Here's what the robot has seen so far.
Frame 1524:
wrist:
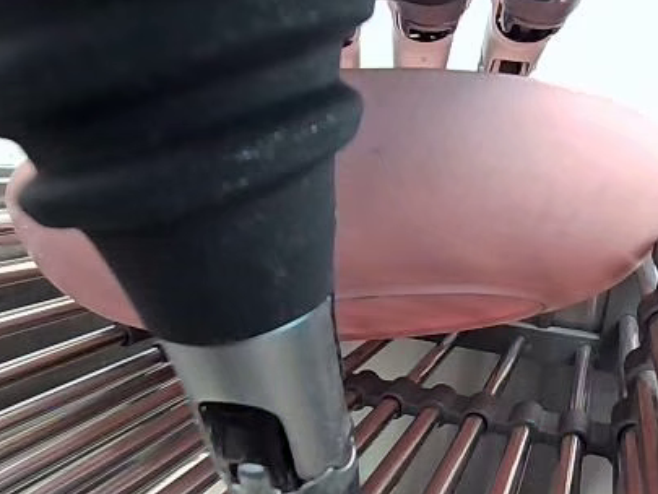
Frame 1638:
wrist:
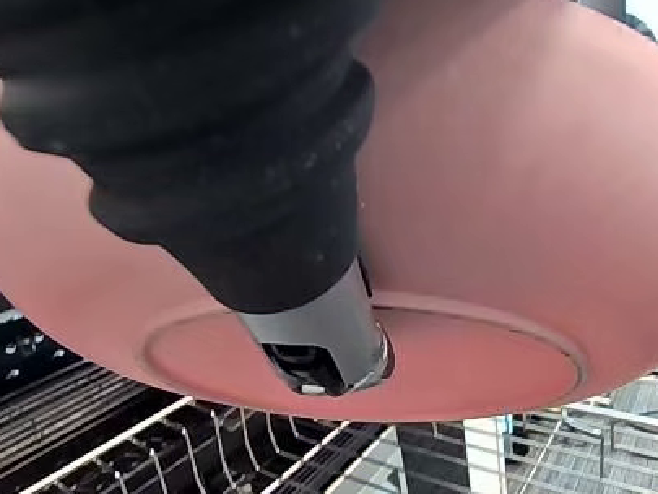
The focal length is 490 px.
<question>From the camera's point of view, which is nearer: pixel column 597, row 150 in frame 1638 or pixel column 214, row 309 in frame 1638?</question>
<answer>pixel column 597, row 150 in frame 1638</answer>
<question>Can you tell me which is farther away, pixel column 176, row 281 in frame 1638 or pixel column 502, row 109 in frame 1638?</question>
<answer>pixel column 176, row 281 in frame 1638</answer>
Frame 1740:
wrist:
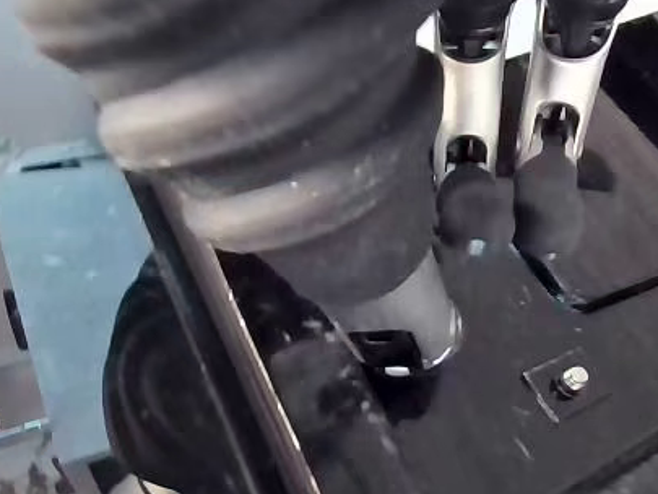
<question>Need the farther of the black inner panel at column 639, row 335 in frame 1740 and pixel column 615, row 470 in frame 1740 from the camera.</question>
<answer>black inner panel at column 639, row 335 in frame 1740</answer>
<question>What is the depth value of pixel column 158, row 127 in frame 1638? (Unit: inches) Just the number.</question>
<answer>1.9</answer>
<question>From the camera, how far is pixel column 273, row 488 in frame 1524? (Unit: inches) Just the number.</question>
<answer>2.7</answer>
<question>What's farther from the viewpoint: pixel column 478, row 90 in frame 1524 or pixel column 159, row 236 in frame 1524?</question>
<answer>pixel column 478, row 90 in frame 1524</answer>
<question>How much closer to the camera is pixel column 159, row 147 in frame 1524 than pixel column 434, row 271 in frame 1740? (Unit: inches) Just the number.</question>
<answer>1.4</answer>
